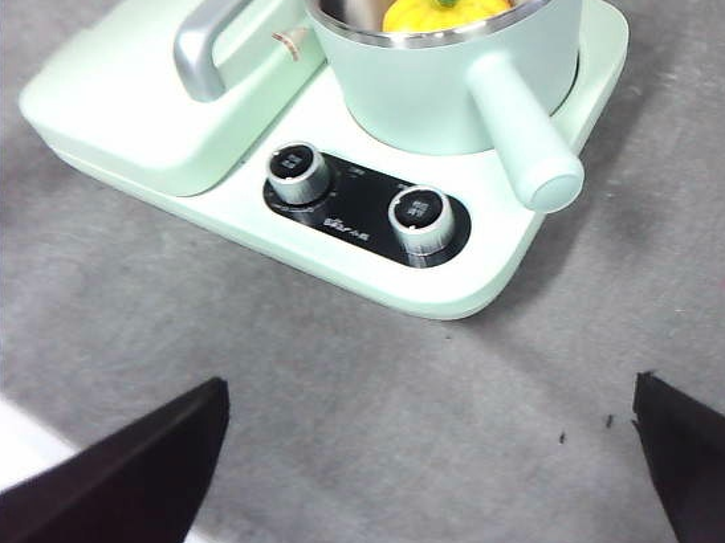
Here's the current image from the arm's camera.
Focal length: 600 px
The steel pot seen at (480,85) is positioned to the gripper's right.
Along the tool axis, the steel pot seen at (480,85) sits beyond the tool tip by 0.201m.
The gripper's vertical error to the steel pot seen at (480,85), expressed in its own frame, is 0.042m up.
